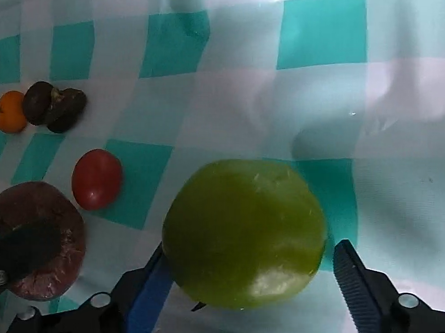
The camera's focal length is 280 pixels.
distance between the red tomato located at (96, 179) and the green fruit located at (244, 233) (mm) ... 104
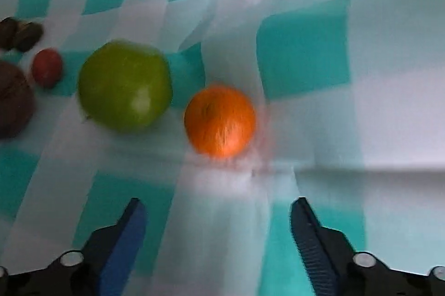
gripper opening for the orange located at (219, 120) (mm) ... 42
